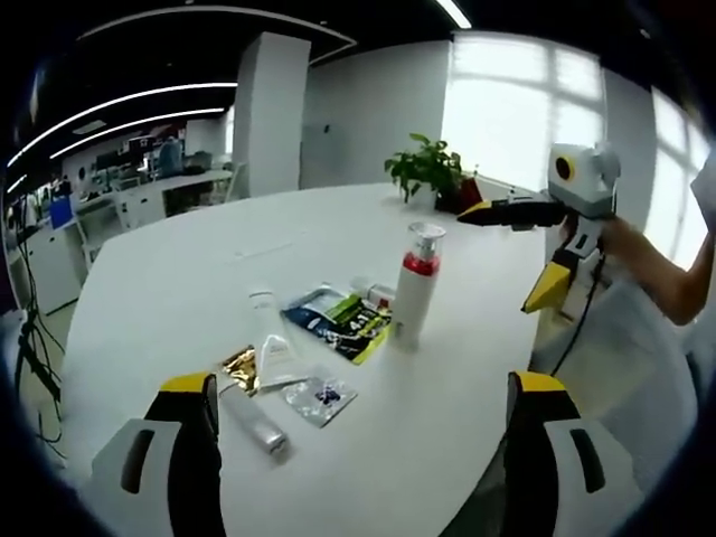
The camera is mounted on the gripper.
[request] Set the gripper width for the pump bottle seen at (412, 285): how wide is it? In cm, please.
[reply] 4.2 cm
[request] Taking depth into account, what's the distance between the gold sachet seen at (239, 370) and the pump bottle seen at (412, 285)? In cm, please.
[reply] 23.3 cm
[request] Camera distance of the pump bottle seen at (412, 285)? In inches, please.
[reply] 10.5 in
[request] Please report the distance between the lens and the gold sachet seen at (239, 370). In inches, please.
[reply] 9.6 in
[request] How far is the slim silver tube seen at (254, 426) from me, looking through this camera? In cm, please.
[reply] 16.7 cm
